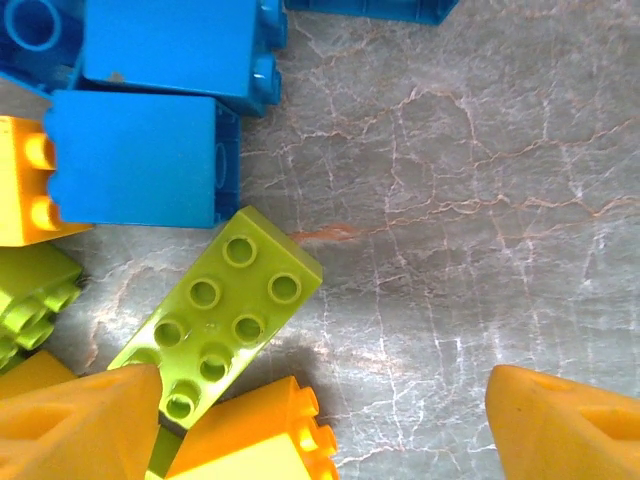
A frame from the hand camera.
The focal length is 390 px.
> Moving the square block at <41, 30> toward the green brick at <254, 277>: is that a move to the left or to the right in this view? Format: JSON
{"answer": "right"}
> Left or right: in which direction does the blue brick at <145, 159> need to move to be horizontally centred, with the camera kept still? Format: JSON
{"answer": "right"}
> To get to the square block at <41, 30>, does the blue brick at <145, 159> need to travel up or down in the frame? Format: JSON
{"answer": "up"}
